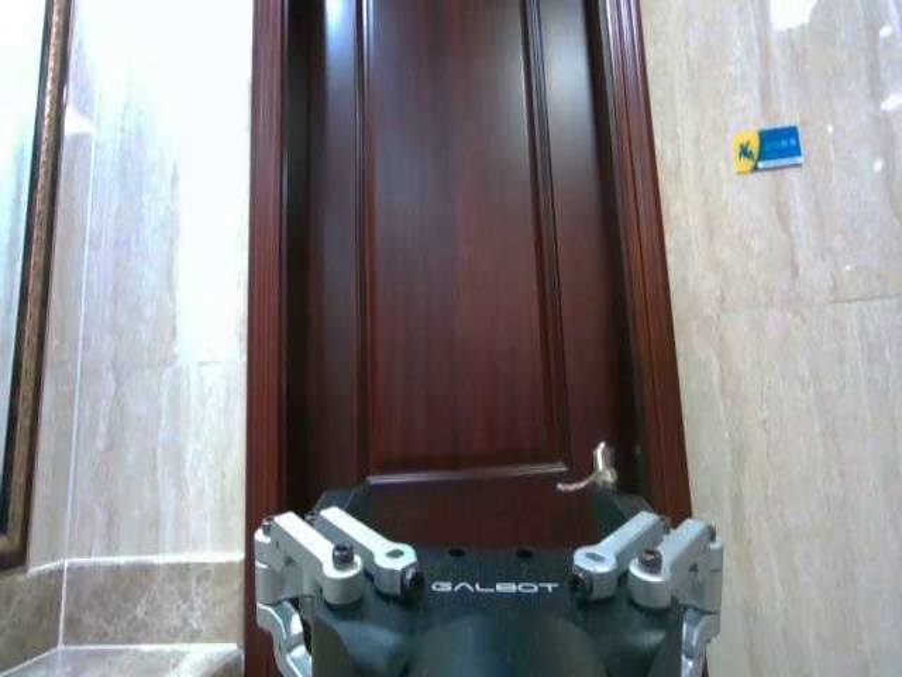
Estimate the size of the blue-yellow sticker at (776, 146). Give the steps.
Actual size ≈ 12.8 cm
Edge pixels: (732, 154), (801, 143)
Apparent size = √((801 - 732)² + (154 - 143)²) = 70 px
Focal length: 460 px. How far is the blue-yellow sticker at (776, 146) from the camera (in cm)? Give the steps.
Depth = focal length · actual size / apparent size = 460 · 12.8 / 70 = 84.1 cm
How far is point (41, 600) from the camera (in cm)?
81.6
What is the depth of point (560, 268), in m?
0.992
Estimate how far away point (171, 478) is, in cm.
93.1
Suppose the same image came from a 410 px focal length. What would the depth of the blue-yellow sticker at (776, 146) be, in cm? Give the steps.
Depth = focal length · actual size / apparent size = 410 · 12.8 / 70 = 75.0 cm
